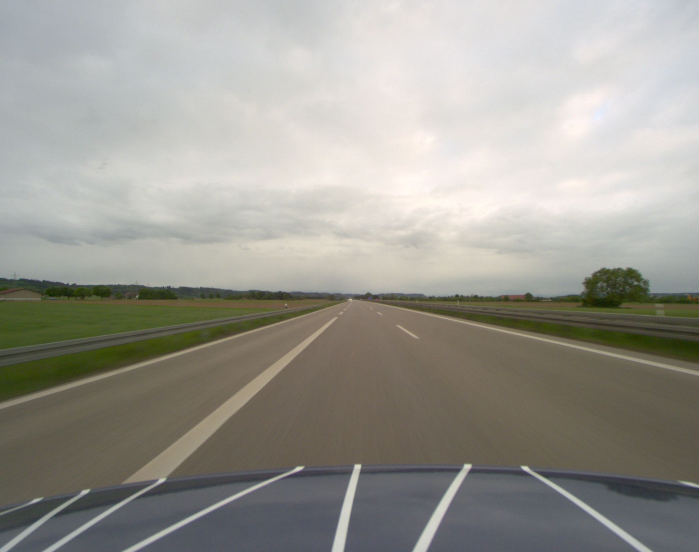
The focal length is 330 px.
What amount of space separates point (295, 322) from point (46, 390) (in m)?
17.6

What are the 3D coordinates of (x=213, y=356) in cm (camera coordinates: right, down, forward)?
(-415, 250, 994)

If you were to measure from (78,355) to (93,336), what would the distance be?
13006mm

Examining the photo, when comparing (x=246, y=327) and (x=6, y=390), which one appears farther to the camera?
(x=246, y=327)

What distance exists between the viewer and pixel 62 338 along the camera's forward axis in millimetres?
17336

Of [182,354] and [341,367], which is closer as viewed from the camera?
[341,367]

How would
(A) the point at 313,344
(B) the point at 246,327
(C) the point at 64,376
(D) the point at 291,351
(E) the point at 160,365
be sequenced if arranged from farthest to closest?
(B) the point at 246,327 > (A) the point at 313,344 > (D) the point at 291,351 > (E) the point at 160,365 > (C) the point at 64,376

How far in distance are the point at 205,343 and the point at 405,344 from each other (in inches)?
312

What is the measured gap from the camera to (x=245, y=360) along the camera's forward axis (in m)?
9.03

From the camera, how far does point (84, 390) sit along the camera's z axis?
21.2 ft

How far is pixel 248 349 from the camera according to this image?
1107 centimetres

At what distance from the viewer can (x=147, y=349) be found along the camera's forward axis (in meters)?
10.5

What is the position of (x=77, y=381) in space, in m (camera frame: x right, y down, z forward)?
(-5.86, 2.29, 7.04)

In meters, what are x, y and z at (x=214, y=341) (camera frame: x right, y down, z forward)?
(-5.63, 2.78, 13.63)

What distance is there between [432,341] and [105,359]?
9836 mm

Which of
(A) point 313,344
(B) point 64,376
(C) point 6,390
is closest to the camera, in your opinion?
(C) point 6,390

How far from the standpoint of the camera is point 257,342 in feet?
42.4

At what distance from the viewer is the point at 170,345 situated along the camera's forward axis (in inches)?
433

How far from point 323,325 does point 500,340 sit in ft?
37.5

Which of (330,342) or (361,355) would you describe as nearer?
(361,355)

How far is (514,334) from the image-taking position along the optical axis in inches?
515

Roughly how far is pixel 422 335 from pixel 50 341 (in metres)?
18.1

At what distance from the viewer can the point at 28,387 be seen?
629 cm
